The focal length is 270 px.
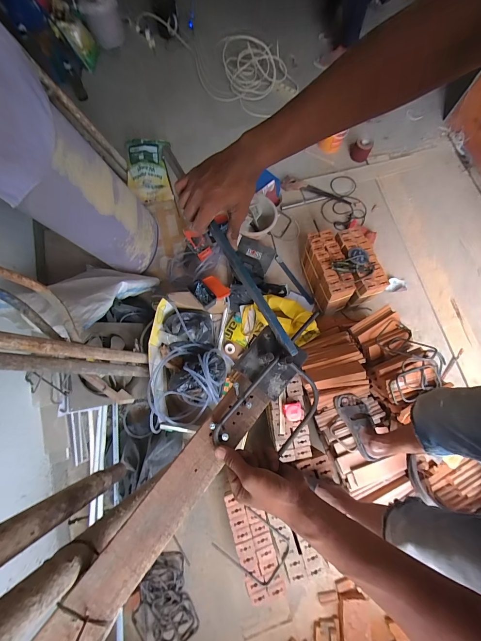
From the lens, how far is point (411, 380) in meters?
1.019

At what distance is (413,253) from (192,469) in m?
1.661

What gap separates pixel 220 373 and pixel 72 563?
85.5cm

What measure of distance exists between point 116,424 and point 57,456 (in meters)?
0.242

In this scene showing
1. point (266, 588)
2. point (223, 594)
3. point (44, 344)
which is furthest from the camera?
point (223, 594)

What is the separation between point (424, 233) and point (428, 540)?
1.558 metres

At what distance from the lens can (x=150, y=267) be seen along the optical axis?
57.95 inches

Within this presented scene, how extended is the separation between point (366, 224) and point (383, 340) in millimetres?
791

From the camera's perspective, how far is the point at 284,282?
1476 mm

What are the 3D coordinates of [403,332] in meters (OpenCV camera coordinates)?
(0.694, 0.053, 1.153)

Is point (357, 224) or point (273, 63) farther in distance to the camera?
point (273, 63)

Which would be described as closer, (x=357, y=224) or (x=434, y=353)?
(x=434, y=353)

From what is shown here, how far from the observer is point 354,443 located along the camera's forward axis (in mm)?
1082

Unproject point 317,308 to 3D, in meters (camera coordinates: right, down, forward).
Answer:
(0.405, -0.065, 1.428)

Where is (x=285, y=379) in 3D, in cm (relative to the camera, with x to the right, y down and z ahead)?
(6.9, 9.1, 41.5)

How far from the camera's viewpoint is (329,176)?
5.703 ft

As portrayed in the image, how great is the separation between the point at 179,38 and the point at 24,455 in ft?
8.875

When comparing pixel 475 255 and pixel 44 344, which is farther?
pixel 475 255

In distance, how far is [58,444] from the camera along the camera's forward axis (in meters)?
1.132

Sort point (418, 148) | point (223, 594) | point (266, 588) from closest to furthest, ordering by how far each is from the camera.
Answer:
point (266, 588)
point (223, 594)
point (418, 148)

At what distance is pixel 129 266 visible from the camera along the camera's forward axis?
53.75 inches

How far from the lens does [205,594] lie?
42.65 inches

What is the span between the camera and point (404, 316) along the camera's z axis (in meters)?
1.463
